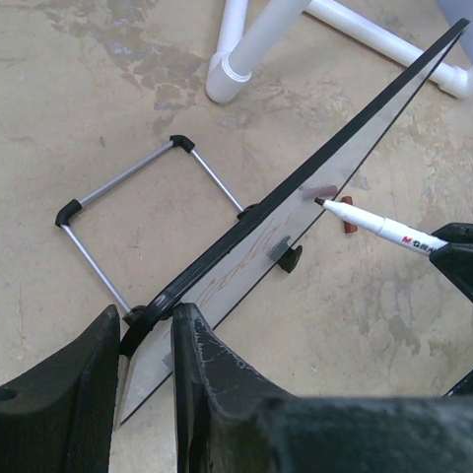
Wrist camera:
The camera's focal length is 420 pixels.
| distance, fingertips to the marker | 13.1 cm |
